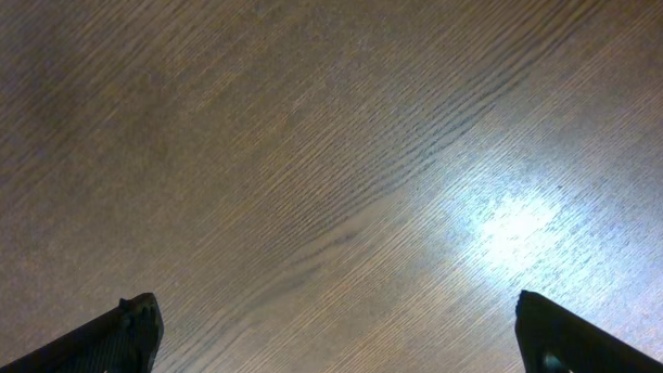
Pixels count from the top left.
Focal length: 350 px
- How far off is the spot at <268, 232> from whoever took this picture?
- 24.6 centimeters.
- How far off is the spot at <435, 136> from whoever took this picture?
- 24.6 centimeters.
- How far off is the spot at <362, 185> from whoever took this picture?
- 24.7 centimeters.
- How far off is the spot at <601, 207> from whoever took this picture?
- 27.5 centimeters.
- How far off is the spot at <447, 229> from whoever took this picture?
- 26.2 centimeters.
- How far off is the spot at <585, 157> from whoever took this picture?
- 26.5 centimeters.
